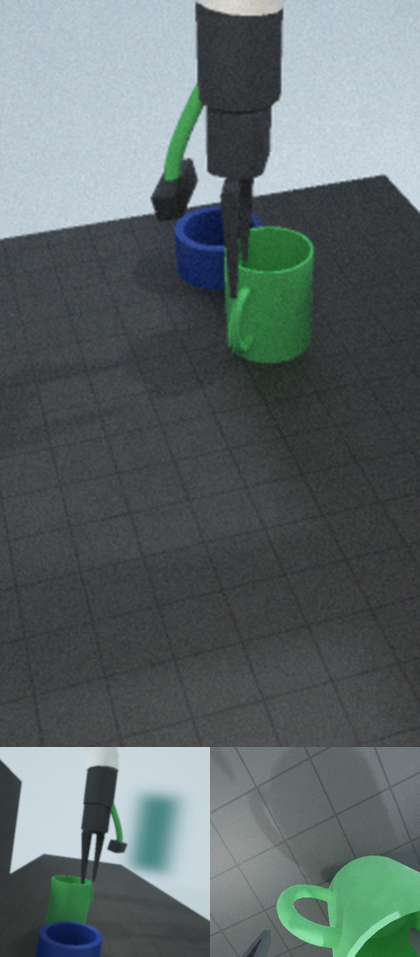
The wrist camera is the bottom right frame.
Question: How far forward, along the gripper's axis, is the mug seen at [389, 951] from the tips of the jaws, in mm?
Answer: I'd say 65 millimetres.

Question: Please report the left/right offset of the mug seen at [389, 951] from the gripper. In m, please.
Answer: That's 0.051 metres to the right.

